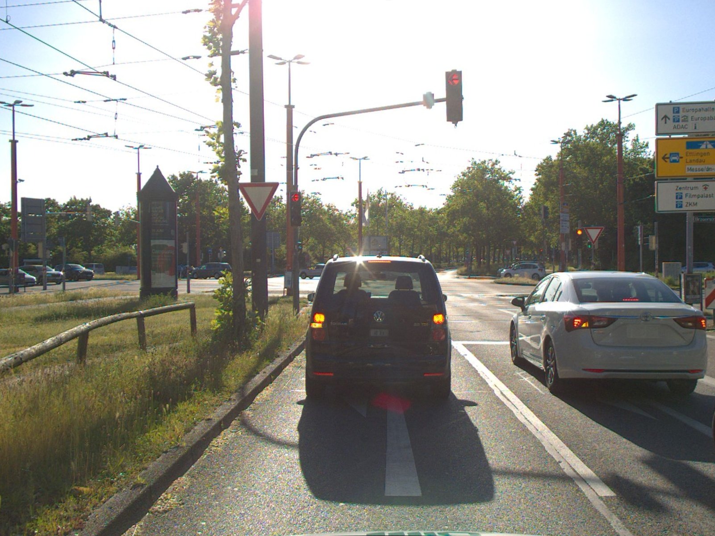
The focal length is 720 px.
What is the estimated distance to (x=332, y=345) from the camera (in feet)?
26.4

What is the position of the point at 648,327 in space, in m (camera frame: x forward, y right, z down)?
(8.05, 3.29, 0.64)

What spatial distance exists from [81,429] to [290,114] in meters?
35.8

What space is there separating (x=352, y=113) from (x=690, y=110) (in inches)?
442

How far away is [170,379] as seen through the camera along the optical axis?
7807mm

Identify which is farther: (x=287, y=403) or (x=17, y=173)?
(x=17, y=173)

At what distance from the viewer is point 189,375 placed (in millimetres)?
8380

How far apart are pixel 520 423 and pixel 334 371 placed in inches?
82.9

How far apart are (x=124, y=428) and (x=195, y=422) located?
671mm

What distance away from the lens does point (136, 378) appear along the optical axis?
791 centimetres

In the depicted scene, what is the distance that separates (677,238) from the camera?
223 feet

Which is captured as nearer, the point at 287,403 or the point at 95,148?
the point at 287,403

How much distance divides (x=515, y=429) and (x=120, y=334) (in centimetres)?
1088

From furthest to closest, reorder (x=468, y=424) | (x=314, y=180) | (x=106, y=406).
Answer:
(x=314, y=180) > (x=468, y=424) > (x=106, y=406)

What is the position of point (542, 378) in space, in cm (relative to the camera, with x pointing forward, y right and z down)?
(987, 255, 146)

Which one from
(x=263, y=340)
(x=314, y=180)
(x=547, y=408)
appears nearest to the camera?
(x=547, y=408)

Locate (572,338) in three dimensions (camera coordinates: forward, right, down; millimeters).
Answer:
(8345, 2507, 784)

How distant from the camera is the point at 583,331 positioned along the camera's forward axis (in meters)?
8.22

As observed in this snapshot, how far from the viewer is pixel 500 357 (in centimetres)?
1222

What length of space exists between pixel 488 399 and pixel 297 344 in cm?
513

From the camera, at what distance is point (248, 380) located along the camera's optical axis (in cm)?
885

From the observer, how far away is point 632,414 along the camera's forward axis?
24.6 ft

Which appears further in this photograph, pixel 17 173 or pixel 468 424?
pixel 17 173
